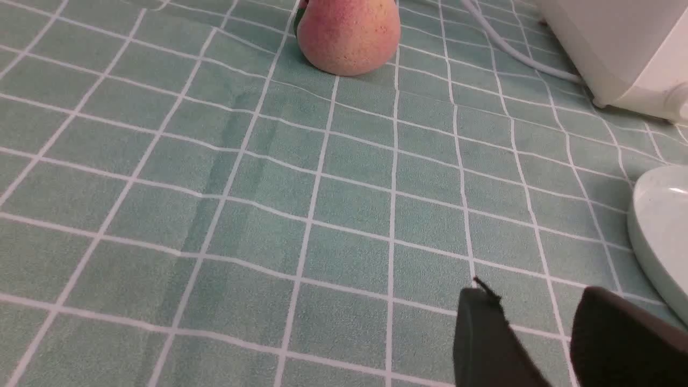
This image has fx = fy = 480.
How much distance lies between the surface at (415, 349) and the surface at (421, 342), point to point? Reply in plain English.
=> Measured in 3D, the distance from the surface at (415, 349) to the surface at (421, 342) is 5 mm.
Please report the distance between the lens and the surface at (471, 119). Reply in plain English.
=> The z-distance from the camera to the surface at (471, 119) is 369 mm.
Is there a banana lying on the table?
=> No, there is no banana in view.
How far does the surface at (23, 110) lie from the point of view of this shot? Reply in plain English.
=> The surface at (23, 110) has a depth from the camera of 250 mm.
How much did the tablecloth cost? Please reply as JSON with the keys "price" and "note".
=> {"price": null, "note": "The photo doesn't show what the tablecloth cost, so I can't tell."}
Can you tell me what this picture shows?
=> A table covered with a green cloth with a white grid pattern, with a rounded pinkish-red object at the top, part of a white appliance-like object and a cord at the upper right, part of a white dish at the right edge, and dark gripper fingers at the bottom.
